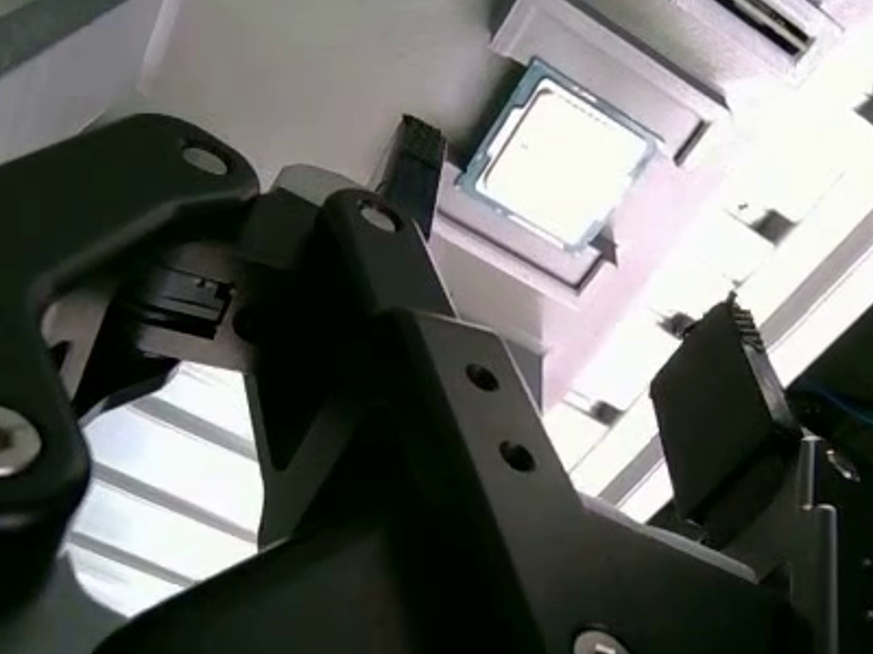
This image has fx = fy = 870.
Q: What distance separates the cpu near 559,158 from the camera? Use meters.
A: About 0.211 meters.
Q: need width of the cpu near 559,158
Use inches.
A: Something like 1.5 inches.
